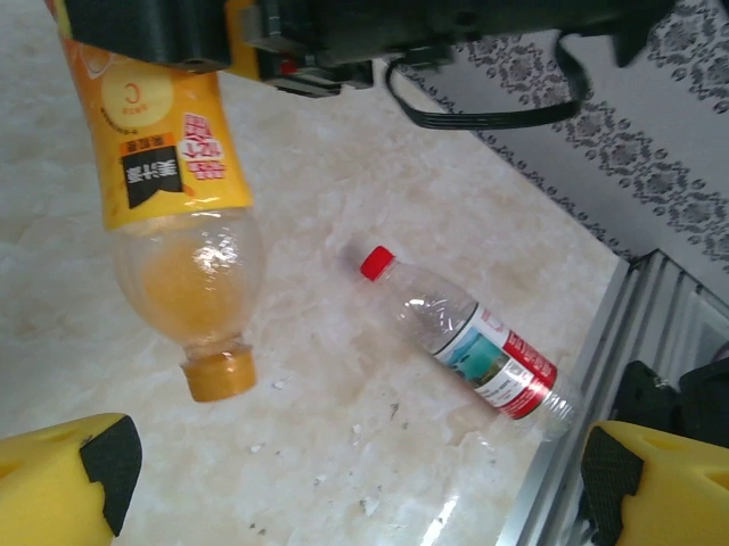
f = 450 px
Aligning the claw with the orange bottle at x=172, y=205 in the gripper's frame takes 7.1cm to the left and 2.2cm up.
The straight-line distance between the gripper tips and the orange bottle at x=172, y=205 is 12.0cm.
